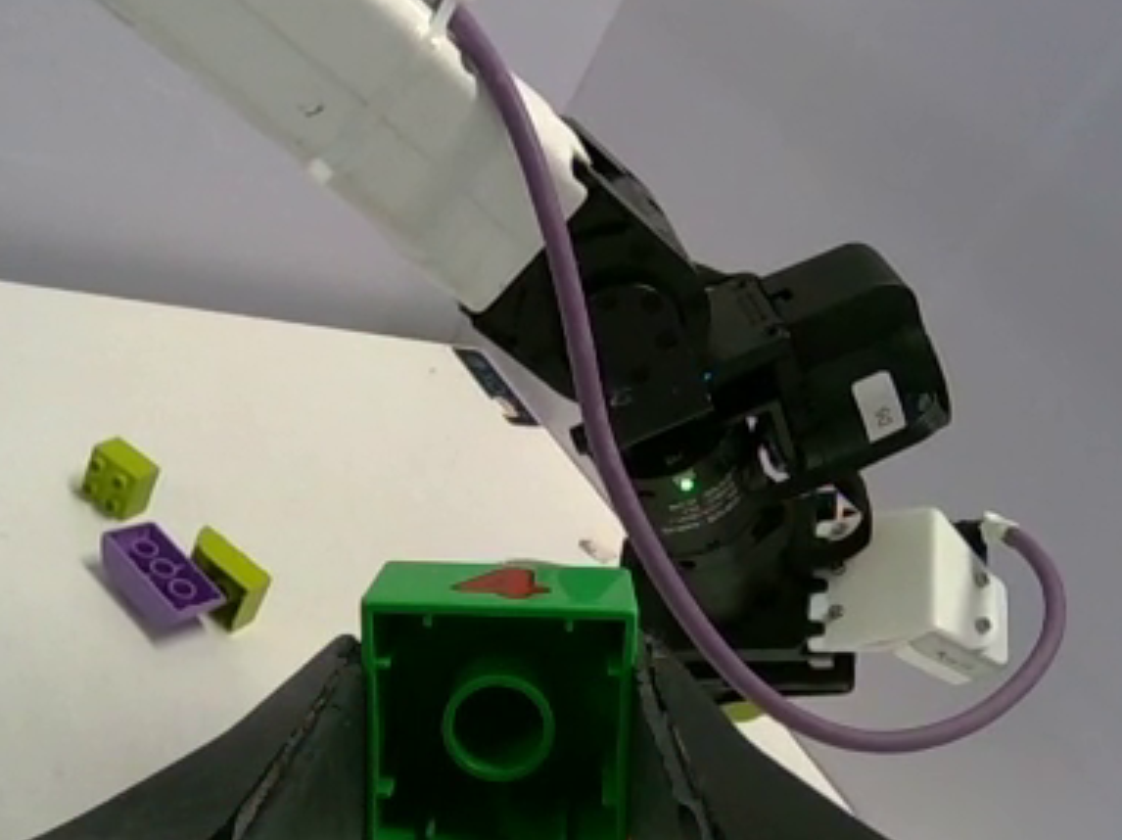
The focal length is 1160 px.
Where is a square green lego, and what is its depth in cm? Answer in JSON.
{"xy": [227, 565], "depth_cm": 59.3}
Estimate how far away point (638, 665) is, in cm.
13.3
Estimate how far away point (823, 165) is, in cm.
76.7
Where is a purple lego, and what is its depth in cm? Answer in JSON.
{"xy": [154, 574], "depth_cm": 57.5}
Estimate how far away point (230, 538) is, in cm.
66.1
